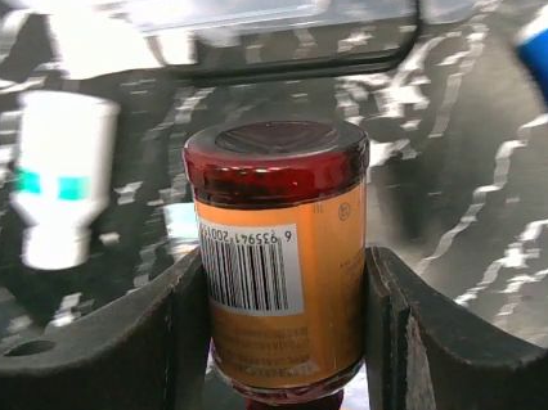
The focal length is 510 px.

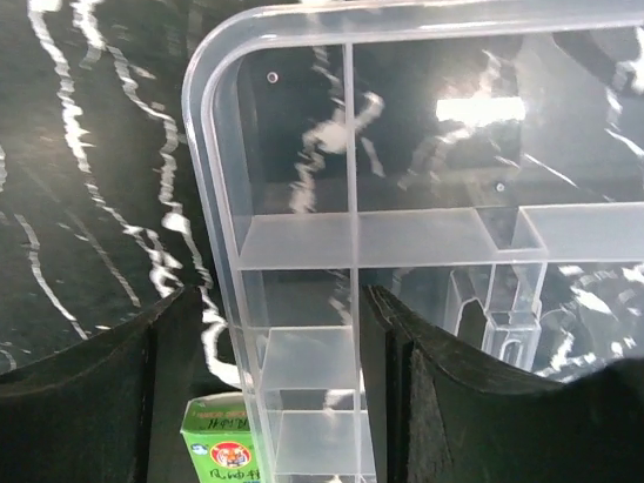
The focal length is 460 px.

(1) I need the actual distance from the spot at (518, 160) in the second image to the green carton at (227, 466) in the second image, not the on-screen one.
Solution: 157 mm
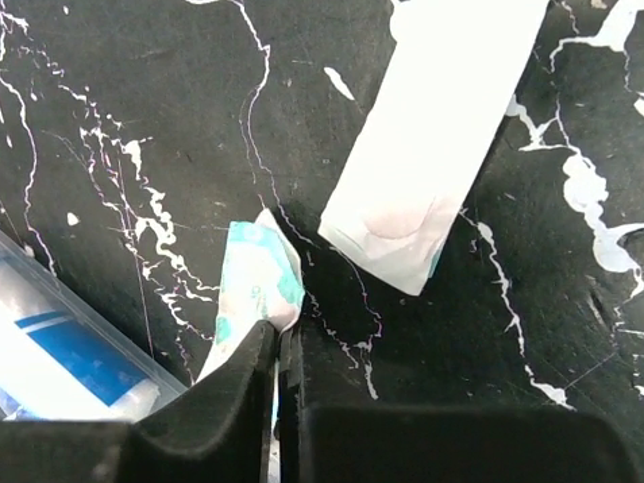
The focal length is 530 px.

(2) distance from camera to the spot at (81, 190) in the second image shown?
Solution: 138 mm
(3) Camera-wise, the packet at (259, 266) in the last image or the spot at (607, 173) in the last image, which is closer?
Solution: the spot at (607, 173) in the last image
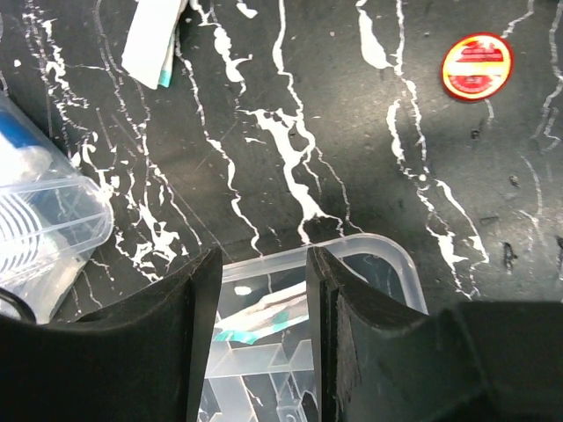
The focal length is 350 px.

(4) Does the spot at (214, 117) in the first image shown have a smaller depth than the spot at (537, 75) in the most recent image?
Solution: no
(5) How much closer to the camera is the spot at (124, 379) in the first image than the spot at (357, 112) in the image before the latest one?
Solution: 60 mm
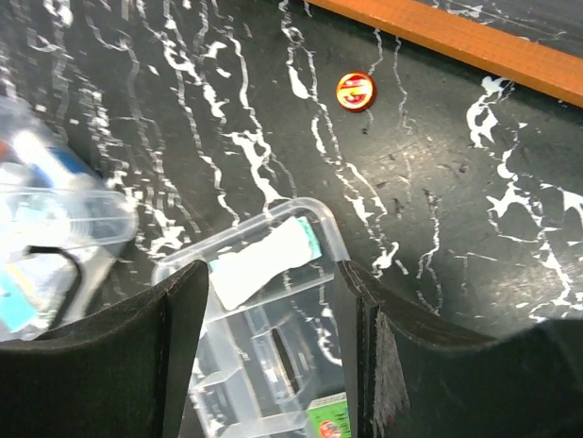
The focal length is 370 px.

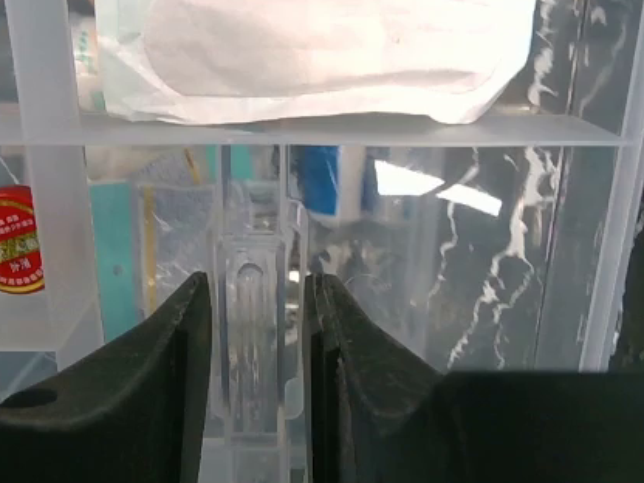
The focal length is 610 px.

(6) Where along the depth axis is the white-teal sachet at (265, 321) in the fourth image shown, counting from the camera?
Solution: 195 mm
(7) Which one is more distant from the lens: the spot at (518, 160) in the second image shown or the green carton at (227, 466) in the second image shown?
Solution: the green carton at (227, 466) in the second image shown
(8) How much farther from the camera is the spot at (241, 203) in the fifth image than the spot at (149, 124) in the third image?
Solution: 137 mm
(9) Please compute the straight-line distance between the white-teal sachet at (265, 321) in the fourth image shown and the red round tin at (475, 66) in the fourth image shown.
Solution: 159 mm
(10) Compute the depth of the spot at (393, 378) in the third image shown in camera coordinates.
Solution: 147 mm
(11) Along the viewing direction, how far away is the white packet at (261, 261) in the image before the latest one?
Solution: 287 mm
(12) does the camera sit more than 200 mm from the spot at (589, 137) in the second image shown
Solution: no
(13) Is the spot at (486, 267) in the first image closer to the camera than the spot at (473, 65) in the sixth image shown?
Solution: no
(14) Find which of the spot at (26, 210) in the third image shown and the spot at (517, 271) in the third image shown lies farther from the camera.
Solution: the spot at (26, 210) in the third image shown
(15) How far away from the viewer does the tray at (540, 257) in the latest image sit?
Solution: 335 mm
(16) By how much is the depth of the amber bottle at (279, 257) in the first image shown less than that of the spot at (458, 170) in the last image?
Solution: 208 mm
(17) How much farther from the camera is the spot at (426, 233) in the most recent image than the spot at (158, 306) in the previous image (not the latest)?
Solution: 235 mm
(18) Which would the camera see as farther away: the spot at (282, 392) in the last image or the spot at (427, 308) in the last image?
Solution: the spot at (427, 308) in the last image
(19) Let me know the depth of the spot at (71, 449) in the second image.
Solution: 60 mm
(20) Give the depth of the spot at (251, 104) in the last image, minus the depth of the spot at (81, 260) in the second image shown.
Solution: -32 mm
